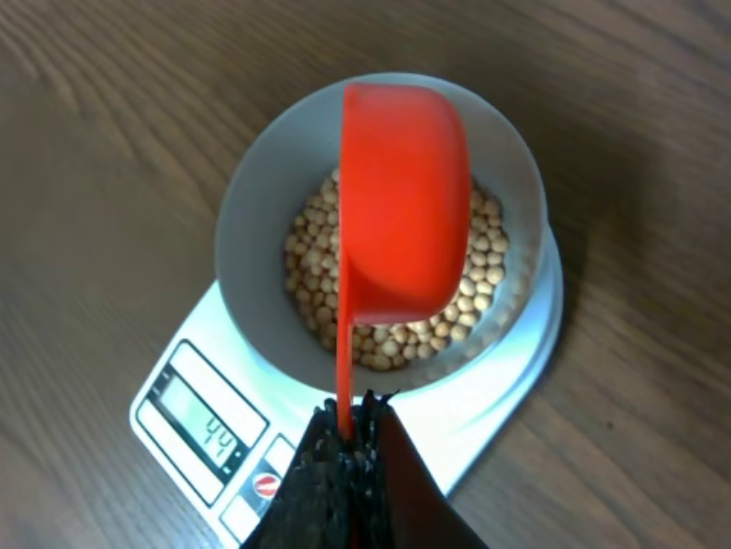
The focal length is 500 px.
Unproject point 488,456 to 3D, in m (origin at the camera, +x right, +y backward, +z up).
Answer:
(0.055, -0.224, -0.082)

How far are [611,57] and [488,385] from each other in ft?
0.576

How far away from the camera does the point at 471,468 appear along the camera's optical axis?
22.5cm

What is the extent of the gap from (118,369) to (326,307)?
16.0cm

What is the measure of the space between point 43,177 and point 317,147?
0.828ft

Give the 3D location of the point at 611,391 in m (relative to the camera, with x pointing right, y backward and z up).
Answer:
(0.105, -0.217, -0.050)

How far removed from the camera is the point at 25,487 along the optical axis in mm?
290

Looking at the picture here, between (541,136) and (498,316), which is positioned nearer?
(498,316)

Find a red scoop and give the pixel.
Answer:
(401,199)

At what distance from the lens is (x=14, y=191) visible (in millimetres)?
349

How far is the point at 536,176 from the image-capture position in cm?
15.8

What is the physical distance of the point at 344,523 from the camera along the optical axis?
0.062 m

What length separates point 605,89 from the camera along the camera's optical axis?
0.246 m

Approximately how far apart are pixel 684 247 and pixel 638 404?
71 mm

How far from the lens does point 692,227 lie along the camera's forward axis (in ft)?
0.730

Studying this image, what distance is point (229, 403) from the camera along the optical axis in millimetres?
242

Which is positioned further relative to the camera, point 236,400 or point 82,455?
point 82,455

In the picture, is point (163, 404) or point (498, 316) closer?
point (498, 316)
